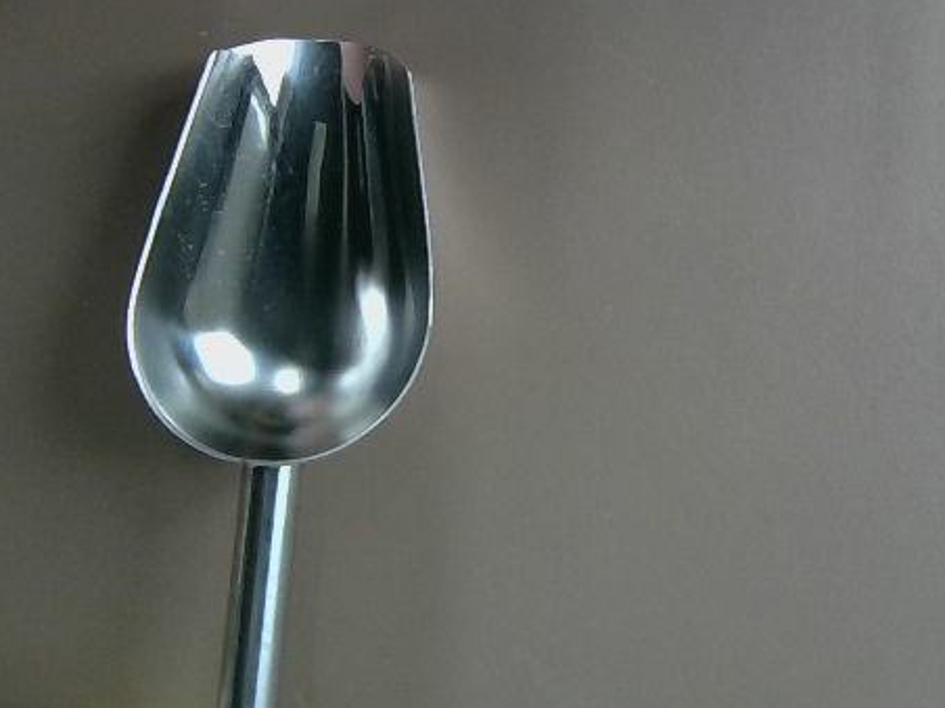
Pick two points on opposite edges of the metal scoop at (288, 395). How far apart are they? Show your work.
Actual size ≈ 8.4 cm
Edge pixels: (130, 351), (379, 421)
Size in pixels = √((379 − 130)² + (421 − 351)²) = 259 px
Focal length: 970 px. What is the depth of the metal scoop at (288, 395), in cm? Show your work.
Distance = focal length × actual size ÷ size in pixels = 970 × 8.4 ÷ 259 = 31.5 cm
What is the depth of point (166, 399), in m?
0.314
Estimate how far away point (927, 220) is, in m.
0.356
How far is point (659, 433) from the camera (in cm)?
35.7
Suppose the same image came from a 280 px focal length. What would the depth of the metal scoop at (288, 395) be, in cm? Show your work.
Distance = focal length × actual size ÷ size in pixels = 280 × 8.4 ÷ 259 = 9.1 cm
